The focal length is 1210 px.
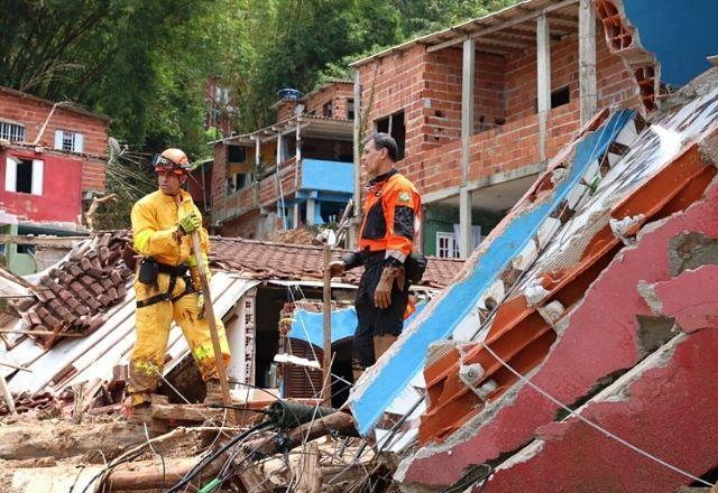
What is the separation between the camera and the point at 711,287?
14.1 ft

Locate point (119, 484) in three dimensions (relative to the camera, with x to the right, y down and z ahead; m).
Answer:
(-1.28, 1.27, 6.46)

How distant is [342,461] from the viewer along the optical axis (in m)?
6.36

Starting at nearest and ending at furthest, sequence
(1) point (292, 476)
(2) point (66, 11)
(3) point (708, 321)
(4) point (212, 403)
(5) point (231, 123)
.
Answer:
(3) point (708, 321) < (1) point (292, 476) < (4) point (212, 403) < (2) point (66, 11) < (5) point (231, 123)

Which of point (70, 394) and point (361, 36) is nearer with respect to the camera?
point (70, 394)

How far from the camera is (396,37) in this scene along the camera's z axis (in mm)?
37875

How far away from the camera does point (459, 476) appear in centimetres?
498

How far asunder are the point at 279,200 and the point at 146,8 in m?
6.69

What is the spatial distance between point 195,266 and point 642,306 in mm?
4968

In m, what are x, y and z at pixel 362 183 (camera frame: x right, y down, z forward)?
(0.08, -1.31, 25.14)

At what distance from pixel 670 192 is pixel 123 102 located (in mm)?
32466

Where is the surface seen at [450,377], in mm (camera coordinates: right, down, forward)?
(390, 558, 5176)

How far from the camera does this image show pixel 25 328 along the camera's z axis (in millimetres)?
13773

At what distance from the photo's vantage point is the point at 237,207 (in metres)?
39.5

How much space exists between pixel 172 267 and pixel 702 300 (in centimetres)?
515

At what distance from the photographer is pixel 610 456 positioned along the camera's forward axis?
15.0 feet

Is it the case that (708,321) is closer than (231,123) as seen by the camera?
Yes

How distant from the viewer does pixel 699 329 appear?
4371 mm

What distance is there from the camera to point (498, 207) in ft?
76.9

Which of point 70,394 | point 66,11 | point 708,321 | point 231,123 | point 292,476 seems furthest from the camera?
point 231,123

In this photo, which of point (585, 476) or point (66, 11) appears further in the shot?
point (66, 11)

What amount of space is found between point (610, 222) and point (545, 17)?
1556 cm

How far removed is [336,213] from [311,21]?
732 cm
